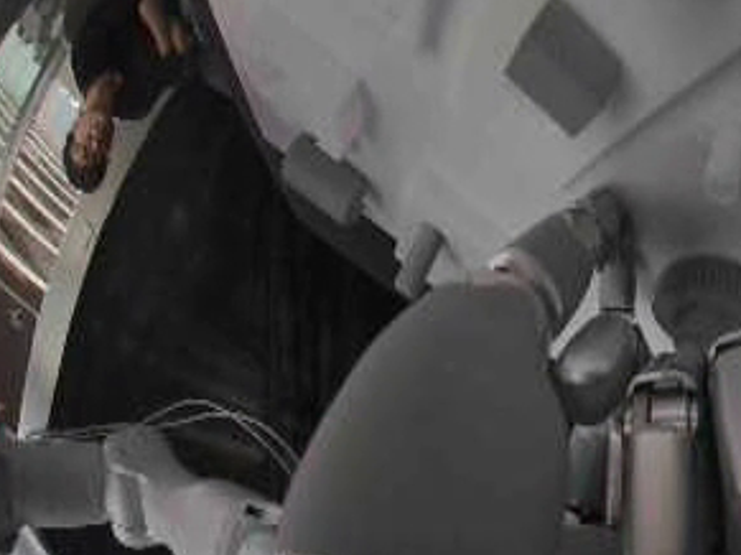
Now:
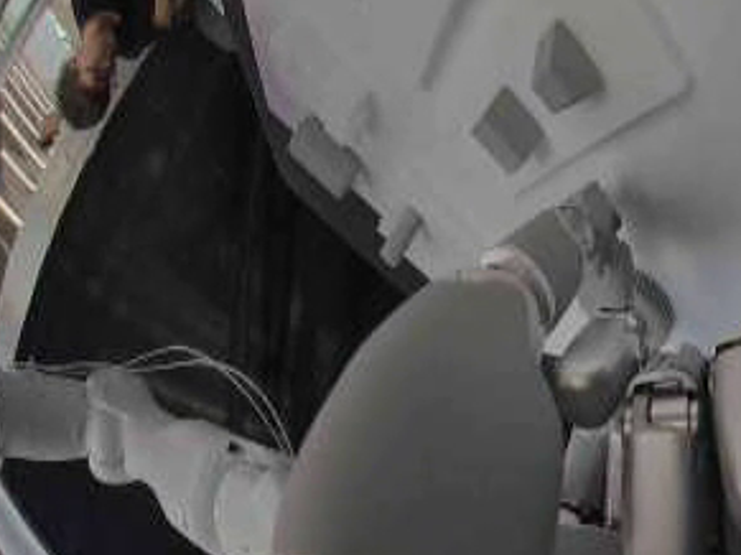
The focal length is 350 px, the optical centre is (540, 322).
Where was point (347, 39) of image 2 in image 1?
[323, 10]
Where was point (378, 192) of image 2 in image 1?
[389, 212]
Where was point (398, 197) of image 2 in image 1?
[413, 213]
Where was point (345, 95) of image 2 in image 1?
[333, 94]
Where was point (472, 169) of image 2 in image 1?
[503, 155]
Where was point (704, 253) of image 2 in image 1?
out of view
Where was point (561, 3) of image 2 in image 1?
out of view
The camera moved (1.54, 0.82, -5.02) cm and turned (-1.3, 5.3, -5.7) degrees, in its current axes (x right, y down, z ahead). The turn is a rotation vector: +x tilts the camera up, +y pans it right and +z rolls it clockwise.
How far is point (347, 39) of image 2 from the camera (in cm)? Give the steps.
Same point in image 1: (323, 10)
Lens distortion: too large to triangulate
Depth ≈ 13.9 cm
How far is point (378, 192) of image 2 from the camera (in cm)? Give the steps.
Same point in image 1: (389, 212)
Lens distortion: too large to triangulate
Depth ≈ 29.2 cm
